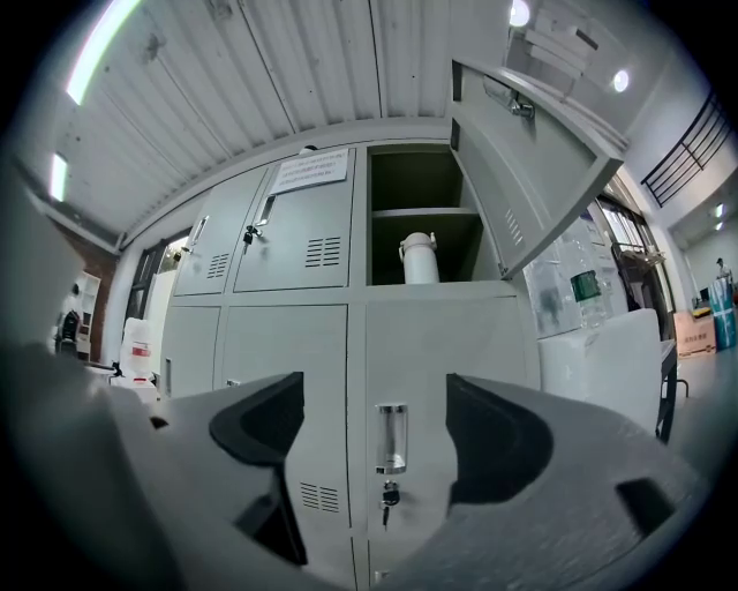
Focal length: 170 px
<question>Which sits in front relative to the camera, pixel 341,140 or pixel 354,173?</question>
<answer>Pixel 354,173</answer>
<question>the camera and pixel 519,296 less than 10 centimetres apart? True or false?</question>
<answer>False</answer>
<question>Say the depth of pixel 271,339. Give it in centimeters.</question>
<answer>27.6 centimetres</answer>
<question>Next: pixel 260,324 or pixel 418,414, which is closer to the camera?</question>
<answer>Pixel 418,414</answer>
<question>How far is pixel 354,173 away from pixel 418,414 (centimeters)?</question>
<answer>50.1 centimetres</answer>
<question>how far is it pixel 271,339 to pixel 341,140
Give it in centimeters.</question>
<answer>144.8 centimetres</answer>
